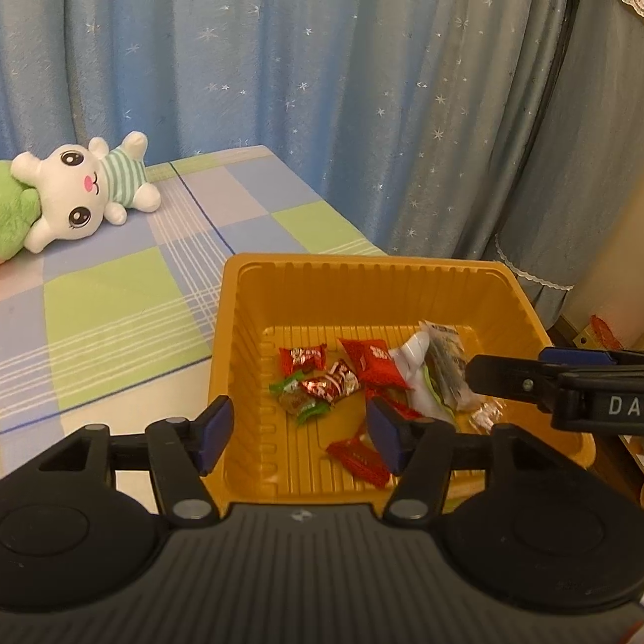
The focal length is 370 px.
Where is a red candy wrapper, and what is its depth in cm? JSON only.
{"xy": [306, 358], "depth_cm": 30.0}
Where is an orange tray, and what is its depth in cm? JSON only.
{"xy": [276, 300], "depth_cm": 32.9}
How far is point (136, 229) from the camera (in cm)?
43.2
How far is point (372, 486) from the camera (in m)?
0.24
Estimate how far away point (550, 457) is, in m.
0.07
